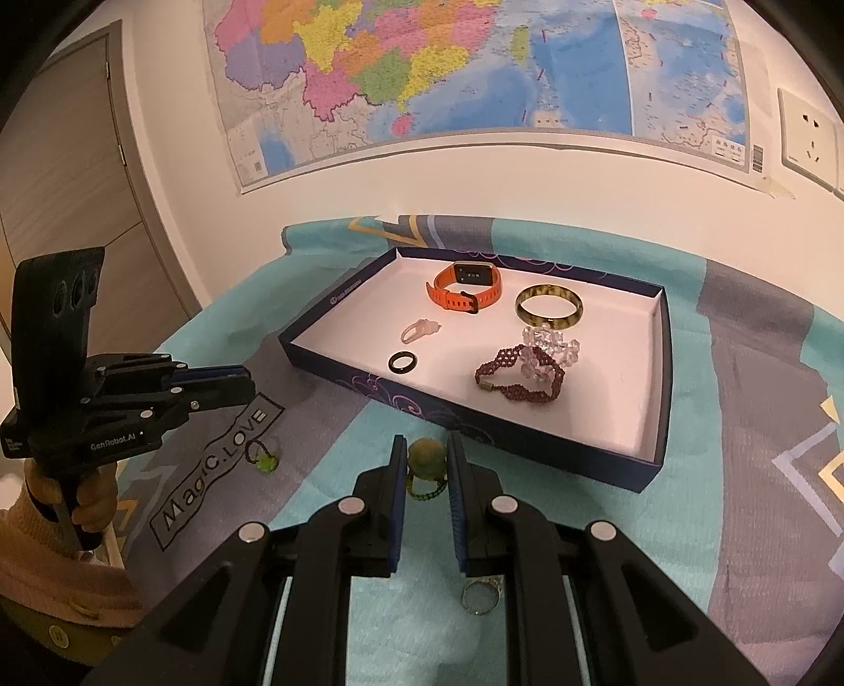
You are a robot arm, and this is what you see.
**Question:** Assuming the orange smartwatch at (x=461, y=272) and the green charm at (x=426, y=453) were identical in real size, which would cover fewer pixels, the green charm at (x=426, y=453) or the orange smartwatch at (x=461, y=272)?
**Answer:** the orange smartwatch

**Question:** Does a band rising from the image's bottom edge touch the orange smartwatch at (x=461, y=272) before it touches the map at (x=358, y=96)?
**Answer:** yes

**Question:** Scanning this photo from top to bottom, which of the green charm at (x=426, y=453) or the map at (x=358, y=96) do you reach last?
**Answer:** the green charm

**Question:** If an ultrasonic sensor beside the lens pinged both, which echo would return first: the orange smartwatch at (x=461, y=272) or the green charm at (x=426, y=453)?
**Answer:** the green charm

